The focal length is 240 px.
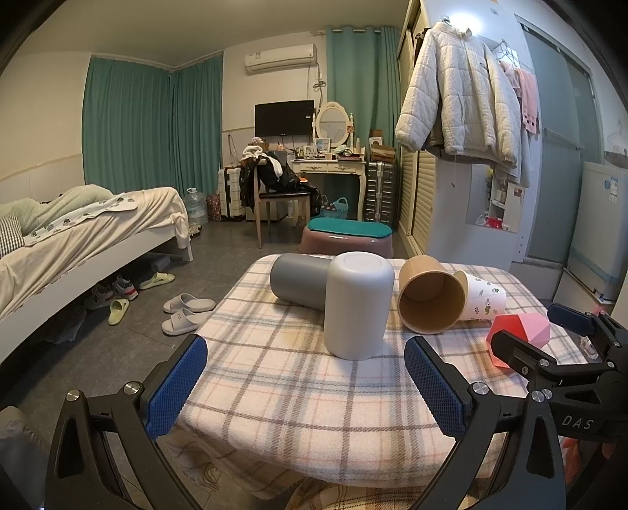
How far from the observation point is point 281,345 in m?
0.271

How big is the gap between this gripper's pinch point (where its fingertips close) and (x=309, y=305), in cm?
19.3

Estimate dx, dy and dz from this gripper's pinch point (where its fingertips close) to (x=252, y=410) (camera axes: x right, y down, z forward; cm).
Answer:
(-4.7, 9.4, 5.9)

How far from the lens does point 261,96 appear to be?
2.433 meters

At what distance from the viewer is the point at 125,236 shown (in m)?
1.099

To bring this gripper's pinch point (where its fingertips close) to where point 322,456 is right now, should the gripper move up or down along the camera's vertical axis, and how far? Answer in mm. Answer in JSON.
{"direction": "down", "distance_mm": 114}

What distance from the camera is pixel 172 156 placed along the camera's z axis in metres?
3.059

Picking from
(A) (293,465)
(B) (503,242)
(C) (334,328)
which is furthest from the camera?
(B) (503,242)

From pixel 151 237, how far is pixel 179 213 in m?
0.295

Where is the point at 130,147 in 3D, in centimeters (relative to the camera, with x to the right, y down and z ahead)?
(-229.1, -159.5, 226.2)

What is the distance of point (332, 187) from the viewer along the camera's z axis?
8.297ft

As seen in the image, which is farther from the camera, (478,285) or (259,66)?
(259,66)

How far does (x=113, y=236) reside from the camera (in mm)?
1004

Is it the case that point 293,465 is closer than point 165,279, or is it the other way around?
point 293,465

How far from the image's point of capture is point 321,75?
85.47 inches

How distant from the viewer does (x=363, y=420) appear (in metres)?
0.177

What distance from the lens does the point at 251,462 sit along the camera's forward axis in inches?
6.46

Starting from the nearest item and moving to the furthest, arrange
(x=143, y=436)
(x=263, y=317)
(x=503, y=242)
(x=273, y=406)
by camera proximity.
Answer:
(x=143, y=436)
(x=273, y=406)
(x=263, y=317)
(x=503, y=242)

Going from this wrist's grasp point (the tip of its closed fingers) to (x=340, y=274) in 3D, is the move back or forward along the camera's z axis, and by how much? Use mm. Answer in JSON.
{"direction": "forward", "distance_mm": 94}

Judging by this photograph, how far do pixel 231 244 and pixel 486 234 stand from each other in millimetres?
1985

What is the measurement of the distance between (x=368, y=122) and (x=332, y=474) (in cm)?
285.7

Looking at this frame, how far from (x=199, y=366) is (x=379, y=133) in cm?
281.7

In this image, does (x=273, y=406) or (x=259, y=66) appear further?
(x=259, y=66)

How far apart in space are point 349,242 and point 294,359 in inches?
22.86

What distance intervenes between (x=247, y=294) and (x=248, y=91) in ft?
10.430

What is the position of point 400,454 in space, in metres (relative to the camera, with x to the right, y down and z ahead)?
(0.077, 0.150, 0.141)

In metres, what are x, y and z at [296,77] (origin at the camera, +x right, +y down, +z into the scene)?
(-0.103, -2.302, 2.233)
